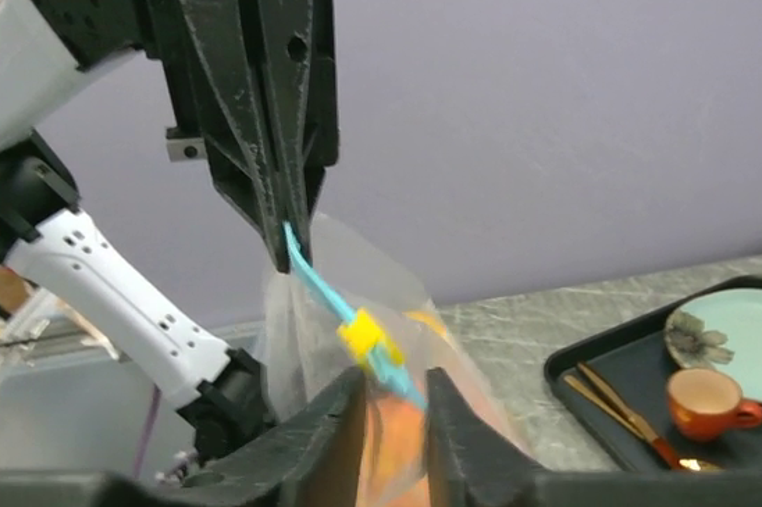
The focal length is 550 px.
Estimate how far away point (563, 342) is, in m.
0.704
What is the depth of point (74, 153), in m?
0.688
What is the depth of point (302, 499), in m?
0.071
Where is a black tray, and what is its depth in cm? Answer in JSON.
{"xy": [629, 354], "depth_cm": 66.7}
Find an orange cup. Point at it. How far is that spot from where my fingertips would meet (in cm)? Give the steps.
Where the fingertips would meet: pixel (392, 378), depth ≈ 14.9 cm
Orange cup: pixel (709, 404), depth ≈ 51.7 cm
Forward = object depth - fingertip depth = 51.7 - 14.9 = 36.8 cm
Right of the fingertips ≈ 28.9 cm
Down from the fingertips ≈ 7.1 cm
Distance = sqrt(forward^2 + right^2 + down^2) = sqrt(36.8^2 + 28.9^2 + 7.1^2) = 47.3 cm
